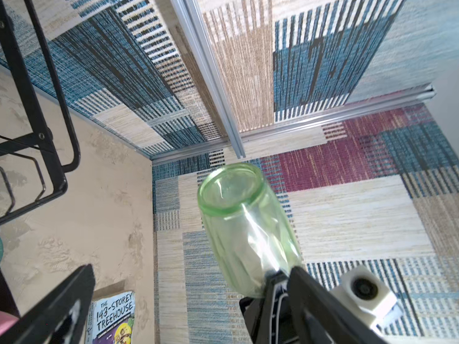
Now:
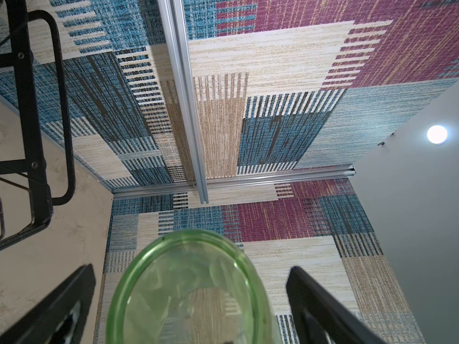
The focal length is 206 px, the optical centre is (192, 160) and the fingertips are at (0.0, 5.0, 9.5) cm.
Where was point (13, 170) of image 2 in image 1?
[27, 144]
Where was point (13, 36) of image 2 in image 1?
out of view
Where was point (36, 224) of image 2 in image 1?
[54, 192]
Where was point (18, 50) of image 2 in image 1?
out of view
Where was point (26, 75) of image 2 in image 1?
[11, 45]
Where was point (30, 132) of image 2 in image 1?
[30, 105]
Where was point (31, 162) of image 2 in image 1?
[38, 133]
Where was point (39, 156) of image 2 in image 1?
[43, 127]
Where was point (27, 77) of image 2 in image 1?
[12, 46]
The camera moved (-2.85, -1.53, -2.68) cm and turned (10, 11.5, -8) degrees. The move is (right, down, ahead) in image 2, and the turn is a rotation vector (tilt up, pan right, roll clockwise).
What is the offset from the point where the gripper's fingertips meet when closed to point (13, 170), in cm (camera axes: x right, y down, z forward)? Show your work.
Match in image 1: (27, 144)
Lens distortion: small
With the camera's turn undone = (27, 144) rotated by (-10, -11.5, 8) degrees = (-50, 150)
Disparity in x = -50 - 13 = -63 px
Pixels from centre = -50 - 192 = -242 px
Depth = (focal length * move right - pixels from centre * move ahead) / disparity = (206 * (-2.85) - (-242) * (-2.68)) / (-63) = (-587.1 - 648.56) / (-63) = -1235.66 / (-63) = 19.6 cm
Right of the camera = (x - centre x) * depth / focal length = (13 - 192) * 19.6 / 206 = -17.0 cm
Down from the camera = (y - centre y) * depth / focal length = (170 - 160) * 19.6 / 206 = 1.0 cm
From the fingertips = (right, down, depth) - fingertips = (-17.0, 1.0, 19.6) - (0.0, 5.0, 9.5) = (-17.0, -4.0, 10.1) cm
Would the fingertips close on that exact spot? no
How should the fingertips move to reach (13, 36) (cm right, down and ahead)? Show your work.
Match in image 1: out of view, so can't triangulate
Depth by eye ~ 18.7 cm
Right of the camera ~ -16.2 cm
Down from the camera ~ -10.5 cm
From the fingertips = (right, down, depth) - fingertips = (-16.2, -10.5, 18.7) - (0.0, 5.0, 9.5) = (-16.2, -15.5, 9.2) cm
Would the fingertips close on that exact spot? no
